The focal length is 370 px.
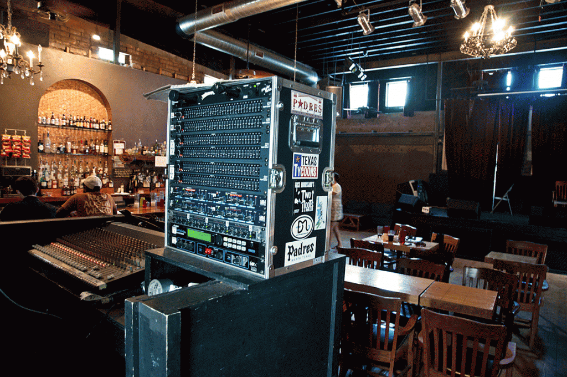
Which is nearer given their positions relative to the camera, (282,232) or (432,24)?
(282,232)

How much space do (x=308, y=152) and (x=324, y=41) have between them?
7716mm

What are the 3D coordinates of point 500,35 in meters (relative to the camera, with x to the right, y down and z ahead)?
(3.02, -2.13, 5.16)

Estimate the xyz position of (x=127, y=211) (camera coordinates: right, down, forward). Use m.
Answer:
(-1.09, 0.16, 2.59)

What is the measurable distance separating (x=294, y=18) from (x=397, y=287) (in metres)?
5.80

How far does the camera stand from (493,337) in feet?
6.44

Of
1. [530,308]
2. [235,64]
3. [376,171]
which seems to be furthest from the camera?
[376,171]

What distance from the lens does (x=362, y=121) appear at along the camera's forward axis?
11.2 meters

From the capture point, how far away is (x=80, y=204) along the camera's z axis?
159 inches

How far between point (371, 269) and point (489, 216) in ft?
19.6

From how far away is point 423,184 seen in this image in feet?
31.8

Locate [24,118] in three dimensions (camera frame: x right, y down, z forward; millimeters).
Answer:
(-3918, -1052, 5605)

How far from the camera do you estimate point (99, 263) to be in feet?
5.82

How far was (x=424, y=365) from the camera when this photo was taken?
7.54 ft

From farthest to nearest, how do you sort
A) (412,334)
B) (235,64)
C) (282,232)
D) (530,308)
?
(235,64) → (530,308) → (412,334) → (282,232)

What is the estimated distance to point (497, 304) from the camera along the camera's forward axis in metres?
2.83

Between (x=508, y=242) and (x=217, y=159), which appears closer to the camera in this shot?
(x=217, y=159)

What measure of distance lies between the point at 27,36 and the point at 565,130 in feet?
35.0

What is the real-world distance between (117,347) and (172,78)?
688cm

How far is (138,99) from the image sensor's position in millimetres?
7020

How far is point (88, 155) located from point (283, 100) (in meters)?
6.23

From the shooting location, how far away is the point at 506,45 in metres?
5.60
